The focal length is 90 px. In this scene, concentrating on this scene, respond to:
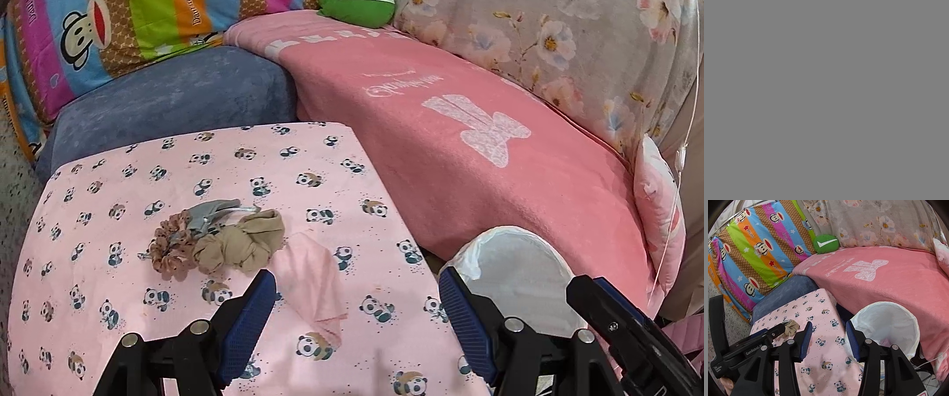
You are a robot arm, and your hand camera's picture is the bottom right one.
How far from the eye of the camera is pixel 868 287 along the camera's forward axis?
37.3cm

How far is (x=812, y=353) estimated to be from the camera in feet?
0.897

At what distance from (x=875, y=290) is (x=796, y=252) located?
104.7cm

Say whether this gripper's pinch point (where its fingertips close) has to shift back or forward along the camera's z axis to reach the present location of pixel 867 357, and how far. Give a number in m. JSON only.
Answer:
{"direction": "back", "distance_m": 0.066}

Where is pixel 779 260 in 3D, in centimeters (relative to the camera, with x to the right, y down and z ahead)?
(-57.2, -47.3, 88.8)

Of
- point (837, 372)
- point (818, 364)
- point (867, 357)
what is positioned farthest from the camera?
point (818, 364)

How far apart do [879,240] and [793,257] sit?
0.986m

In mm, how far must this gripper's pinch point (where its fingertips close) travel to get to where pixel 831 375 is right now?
183

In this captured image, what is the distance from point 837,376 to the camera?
0.194 m

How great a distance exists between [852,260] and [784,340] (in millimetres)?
659

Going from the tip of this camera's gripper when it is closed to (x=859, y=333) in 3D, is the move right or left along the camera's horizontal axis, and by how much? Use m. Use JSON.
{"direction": "right", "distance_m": 0.032}

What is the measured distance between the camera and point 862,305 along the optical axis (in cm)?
45.2

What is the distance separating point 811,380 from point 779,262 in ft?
3.639

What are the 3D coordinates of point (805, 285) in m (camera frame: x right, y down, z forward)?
(-0.217, -0.145, 0.827)

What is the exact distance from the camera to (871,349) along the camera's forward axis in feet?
0.224

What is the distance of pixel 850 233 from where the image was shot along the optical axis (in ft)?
2.776

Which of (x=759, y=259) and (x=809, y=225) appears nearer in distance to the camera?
(x=759, y=259)

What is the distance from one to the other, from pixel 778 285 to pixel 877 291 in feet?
3.480

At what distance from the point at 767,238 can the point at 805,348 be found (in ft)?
3.749

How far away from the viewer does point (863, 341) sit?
0.271ft

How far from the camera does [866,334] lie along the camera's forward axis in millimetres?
402

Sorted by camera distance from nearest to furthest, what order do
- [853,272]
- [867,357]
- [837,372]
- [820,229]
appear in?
[867,357] < [837,372] < [853,272] < [820,229]

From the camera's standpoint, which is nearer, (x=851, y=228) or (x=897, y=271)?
(x=897, y=271)

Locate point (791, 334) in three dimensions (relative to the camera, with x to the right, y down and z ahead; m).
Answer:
(-0.153, 0.134, 0.348)

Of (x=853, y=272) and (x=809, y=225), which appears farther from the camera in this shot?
(x=809, y=225)

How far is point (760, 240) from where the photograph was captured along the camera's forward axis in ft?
2.057

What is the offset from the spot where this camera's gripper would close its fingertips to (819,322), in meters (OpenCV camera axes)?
(-0.040, 0.046, 0.241)
